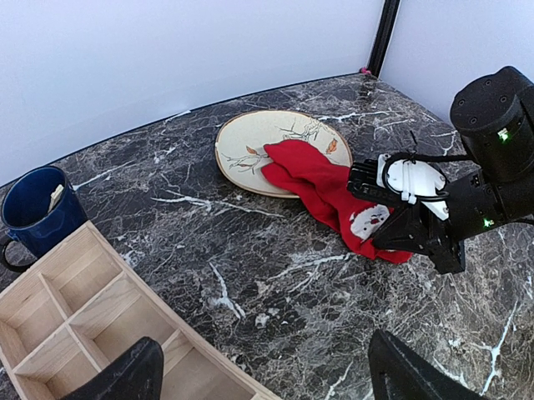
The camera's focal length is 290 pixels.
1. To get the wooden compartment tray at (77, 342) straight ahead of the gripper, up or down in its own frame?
Down.
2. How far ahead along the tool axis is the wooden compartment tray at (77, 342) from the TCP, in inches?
2.2in.
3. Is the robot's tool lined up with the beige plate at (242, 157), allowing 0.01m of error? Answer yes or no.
No.
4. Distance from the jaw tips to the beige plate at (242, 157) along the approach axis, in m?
0.330m.
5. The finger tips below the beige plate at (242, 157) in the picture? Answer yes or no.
Yes.
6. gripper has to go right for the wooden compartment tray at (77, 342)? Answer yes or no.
No.
